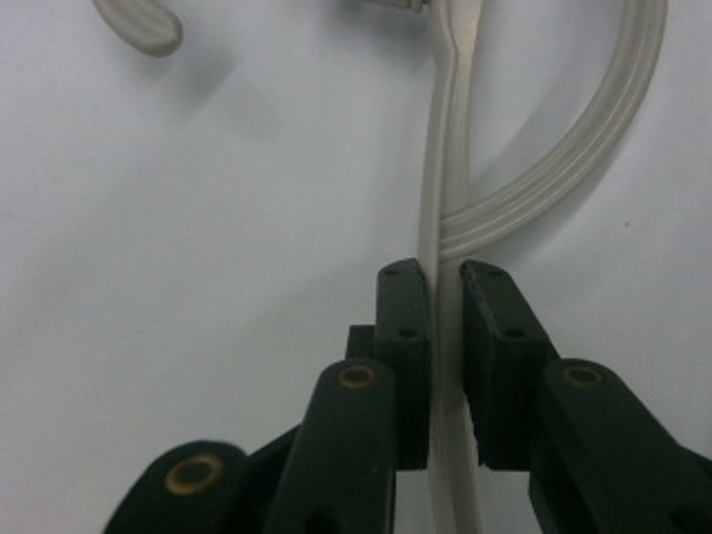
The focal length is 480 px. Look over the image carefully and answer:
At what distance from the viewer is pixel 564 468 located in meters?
0.061

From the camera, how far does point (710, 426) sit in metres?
0.109

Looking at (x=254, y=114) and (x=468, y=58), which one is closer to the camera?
(x=468, y=58)

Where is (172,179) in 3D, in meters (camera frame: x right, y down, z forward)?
(-0.047, -0.023, 0.131)

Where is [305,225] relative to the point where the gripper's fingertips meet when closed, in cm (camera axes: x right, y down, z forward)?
(-3.3, -1.8, 1.3)

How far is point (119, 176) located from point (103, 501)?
0.081 meters

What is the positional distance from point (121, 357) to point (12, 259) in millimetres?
39

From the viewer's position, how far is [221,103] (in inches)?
5.19

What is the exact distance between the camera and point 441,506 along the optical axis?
0.296 feet

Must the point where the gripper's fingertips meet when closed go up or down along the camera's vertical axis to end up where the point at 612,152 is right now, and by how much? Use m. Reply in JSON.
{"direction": "up", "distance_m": 0.036}

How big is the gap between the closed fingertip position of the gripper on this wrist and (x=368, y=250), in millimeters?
23

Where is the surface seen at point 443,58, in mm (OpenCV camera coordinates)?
(18, -43, 98)

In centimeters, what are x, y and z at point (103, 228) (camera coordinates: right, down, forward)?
(-6.5, -1.0, 13.1)

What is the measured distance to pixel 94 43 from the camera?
0.138 m

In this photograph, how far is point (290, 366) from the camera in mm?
121

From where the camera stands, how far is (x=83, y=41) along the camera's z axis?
0.455ft

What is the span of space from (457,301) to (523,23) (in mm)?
84

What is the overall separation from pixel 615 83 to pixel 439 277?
0.057 meters

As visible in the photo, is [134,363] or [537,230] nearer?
[537,230]

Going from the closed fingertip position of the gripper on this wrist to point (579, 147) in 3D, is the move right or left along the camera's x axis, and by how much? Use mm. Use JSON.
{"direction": "right", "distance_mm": 25}

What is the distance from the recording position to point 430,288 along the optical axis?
93 millimetres

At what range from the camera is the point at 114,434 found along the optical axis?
0.124m

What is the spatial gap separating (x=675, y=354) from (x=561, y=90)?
0.242ft

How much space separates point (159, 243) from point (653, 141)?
131 mm

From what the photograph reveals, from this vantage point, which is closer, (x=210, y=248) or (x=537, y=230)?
(x=537, y=230)
